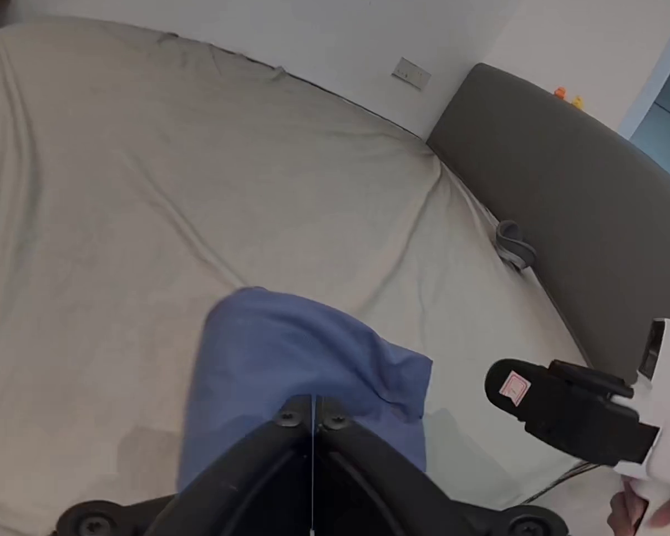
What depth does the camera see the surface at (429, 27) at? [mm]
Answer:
Roughly 1125 mm from the viewpoint.
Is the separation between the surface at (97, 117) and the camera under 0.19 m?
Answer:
No.
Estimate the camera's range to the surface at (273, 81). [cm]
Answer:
About 98.0 cm from the camera.
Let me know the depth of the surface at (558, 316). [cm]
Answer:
It's 74.3 cm away.
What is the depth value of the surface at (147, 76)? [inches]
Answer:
I'd estimate 22.8 in.
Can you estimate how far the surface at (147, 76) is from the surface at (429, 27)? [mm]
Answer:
Straight line: 1217 mm.
